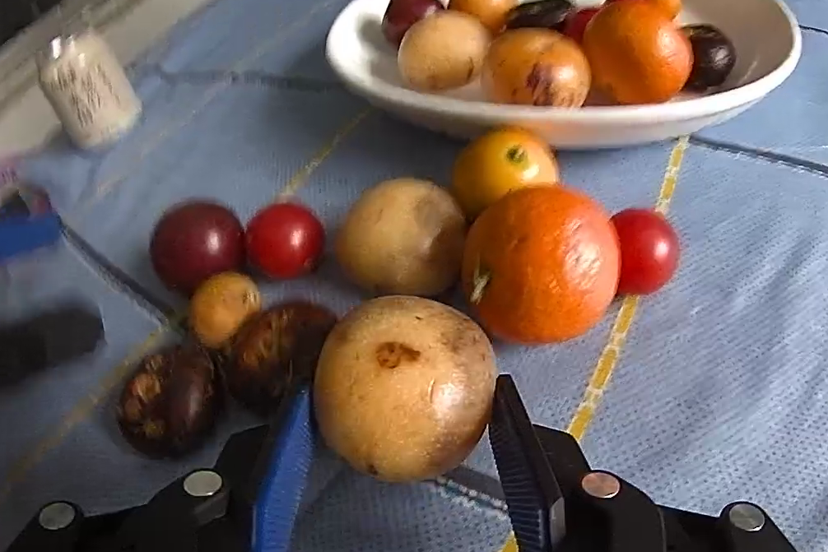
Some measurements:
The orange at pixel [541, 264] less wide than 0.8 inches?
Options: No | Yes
No
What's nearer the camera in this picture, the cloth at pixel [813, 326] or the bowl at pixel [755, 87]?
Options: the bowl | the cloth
the cloth
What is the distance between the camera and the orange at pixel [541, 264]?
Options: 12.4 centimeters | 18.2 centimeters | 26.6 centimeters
12.4 centimeters
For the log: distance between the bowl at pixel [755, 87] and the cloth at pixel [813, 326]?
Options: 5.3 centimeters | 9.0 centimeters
9.0 centimeters
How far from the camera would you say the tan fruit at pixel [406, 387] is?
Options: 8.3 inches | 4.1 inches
4.1 inches
